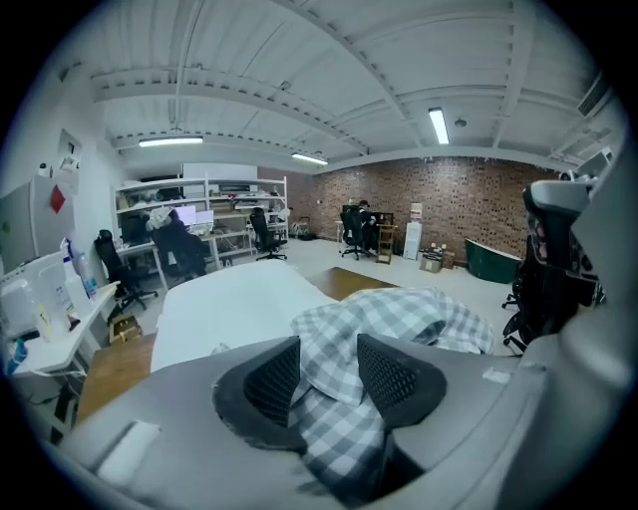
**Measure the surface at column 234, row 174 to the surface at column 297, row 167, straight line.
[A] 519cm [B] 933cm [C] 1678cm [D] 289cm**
[D] 289cm

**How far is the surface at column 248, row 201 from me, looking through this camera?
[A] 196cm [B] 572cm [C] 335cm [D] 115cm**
[C] 335cm

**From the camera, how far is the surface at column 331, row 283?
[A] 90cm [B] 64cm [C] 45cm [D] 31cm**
[B] 64cm

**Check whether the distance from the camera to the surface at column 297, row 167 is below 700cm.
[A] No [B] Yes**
[B] Yes

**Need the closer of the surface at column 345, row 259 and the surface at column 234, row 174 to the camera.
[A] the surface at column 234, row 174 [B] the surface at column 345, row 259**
[B] the surface at column 345, row 259

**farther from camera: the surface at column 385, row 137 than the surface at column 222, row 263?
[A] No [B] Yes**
[B] Yes

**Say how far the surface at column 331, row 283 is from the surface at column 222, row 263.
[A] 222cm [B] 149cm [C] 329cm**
[A] 222cm

